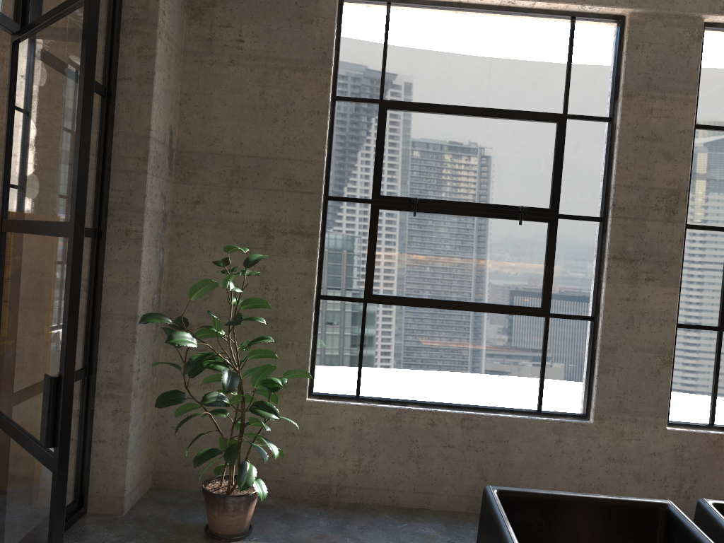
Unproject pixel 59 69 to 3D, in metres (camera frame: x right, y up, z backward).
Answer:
(-1.03, 0.69, -2.13)

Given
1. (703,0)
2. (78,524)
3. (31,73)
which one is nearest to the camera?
(31,73)

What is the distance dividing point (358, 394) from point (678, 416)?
202 centimetres

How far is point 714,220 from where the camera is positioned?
12.9ft

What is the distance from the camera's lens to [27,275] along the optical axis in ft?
7.48

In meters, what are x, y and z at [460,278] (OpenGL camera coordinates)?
(0.62, -0.05, -3.95)

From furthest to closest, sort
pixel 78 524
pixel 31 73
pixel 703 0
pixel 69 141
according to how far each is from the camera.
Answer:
1. pixel 703 0
2. pixel 78 524
3. pixel 31 73
4. pixel 69 141

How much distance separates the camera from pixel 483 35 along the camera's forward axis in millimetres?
3914

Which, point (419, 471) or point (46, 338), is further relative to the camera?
point (419, 471)

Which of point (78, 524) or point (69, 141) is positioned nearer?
point (69, 141)

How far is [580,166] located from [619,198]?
0.31 m

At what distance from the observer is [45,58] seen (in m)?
2.24

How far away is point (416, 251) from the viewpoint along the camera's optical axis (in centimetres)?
395

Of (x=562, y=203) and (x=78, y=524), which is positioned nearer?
(x=78, y=524)

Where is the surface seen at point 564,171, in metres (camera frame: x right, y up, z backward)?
(1.27, 0.63, -3.93)

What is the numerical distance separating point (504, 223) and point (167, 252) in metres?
2.10

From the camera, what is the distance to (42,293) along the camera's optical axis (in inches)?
85.4

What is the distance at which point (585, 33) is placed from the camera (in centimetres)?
391

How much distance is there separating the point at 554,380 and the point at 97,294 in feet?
9.08

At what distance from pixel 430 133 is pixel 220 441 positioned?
2.23 meters

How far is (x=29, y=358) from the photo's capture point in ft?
7.33

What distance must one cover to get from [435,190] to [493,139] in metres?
0.48

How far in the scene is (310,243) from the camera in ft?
12.7
